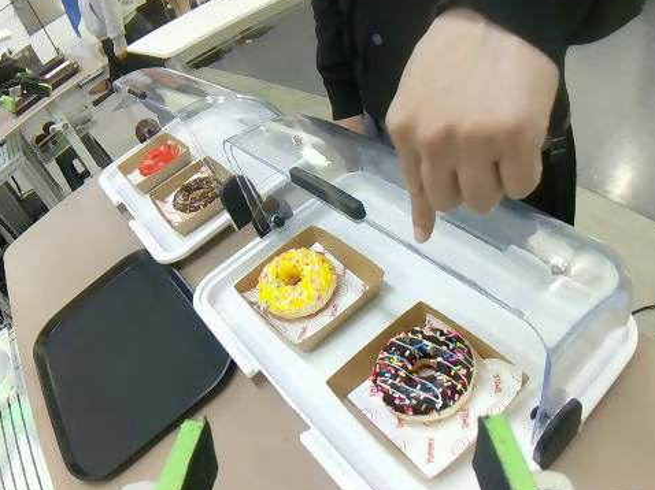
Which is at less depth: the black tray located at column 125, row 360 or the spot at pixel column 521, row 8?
spot at pixel column 521, row 8
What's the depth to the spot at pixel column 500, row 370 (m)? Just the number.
0.412
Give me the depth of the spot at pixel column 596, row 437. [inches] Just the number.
13.7
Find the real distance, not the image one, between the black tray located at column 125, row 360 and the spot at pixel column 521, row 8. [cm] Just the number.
62.9
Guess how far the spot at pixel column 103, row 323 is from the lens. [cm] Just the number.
71.6
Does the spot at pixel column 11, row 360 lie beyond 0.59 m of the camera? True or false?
true
